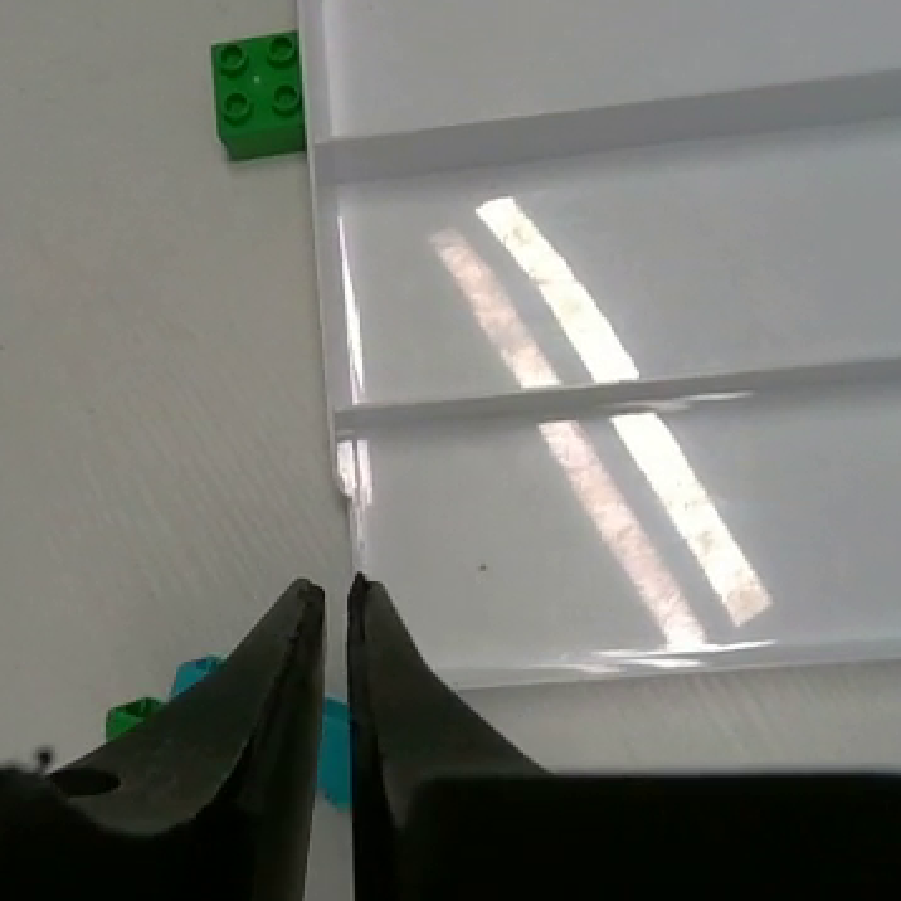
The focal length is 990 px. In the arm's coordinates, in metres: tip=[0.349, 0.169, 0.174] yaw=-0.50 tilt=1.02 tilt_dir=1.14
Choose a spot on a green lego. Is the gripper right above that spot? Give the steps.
Green lego: pixel (257, 71)
Where the gripper would land: (415, 614)
Gap right in the image ≈ -0.049 m
Gap up in the image ≈ 0.169 m
Image right, in the arm's axes = (cos(yaw), sin(yaw)) = (cos(-0.50), sin(-0.50)) = (0.878, -0.479)
Image up, in the arm's axes = (-sin(yaw), cos(yaw)) = (0.479, 0.878)
Move = gap right · image right + gap up · image up = -0.049 · (0.878, -0.479) + 0.169 · (0.479, 0.878) = (0.038, 0.172) m
Target = tip + move = (0.349, 0.169) + (0.038, 0.172) = (0.387, 0.341) m
Length of the move = √(0.038² + 0.172²) = 0.176 m
Lined up (within 0.02 m)? 0.176 ≥ 0.02, so no
